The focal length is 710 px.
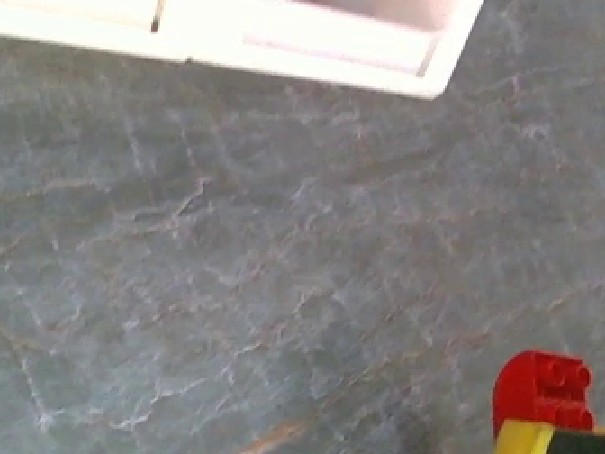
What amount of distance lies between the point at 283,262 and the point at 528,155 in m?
0.174

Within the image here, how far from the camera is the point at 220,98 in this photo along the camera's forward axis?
0.286m

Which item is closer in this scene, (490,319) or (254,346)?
(254,346)

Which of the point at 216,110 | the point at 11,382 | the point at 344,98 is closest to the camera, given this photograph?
the point at 11,382

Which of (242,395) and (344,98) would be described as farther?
(344,98)

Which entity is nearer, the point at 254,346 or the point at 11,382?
the point at 11,382

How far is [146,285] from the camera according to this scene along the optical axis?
247mm

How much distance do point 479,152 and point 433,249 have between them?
0.069 metres

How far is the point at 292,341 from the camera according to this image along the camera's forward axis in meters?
0.271

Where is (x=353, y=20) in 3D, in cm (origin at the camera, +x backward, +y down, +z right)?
(-27.4, -8.1, 2.0)

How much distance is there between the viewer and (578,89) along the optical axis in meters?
0.428

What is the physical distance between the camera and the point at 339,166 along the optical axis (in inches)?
12.15

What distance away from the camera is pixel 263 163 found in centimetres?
28.8

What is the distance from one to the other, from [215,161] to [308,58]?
0.054 meters

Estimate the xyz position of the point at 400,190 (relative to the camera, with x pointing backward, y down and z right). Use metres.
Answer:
(-0.324, -0.017, 0.045)

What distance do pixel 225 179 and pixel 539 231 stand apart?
17.9 centimetres

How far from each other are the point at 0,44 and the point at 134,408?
132 mm

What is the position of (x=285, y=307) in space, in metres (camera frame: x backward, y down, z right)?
(-0.273, 0.030, -0.006)

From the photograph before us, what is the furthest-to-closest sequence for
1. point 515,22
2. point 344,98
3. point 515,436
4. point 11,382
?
point 515,22 → point 344,98 → point 515,436 → point 11,382

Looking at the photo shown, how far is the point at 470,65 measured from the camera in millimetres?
378

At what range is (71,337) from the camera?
22.8 cm

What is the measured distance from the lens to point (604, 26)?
0.469 meters

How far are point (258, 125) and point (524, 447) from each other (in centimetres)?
15.7
